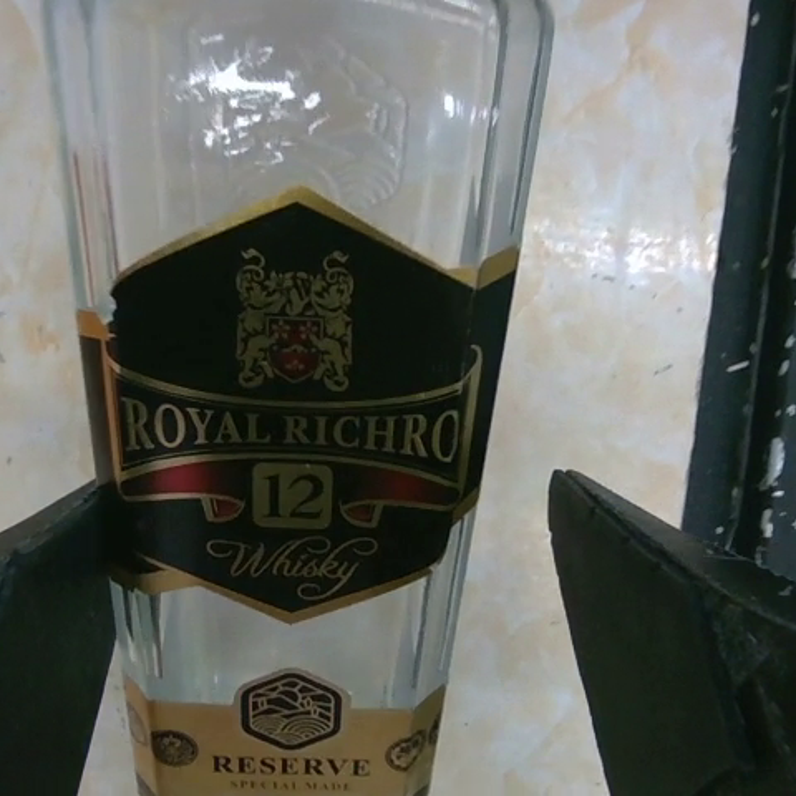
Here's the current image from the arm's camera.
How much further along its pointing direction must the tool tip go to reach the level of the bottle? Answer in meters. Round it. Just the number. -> 0.01
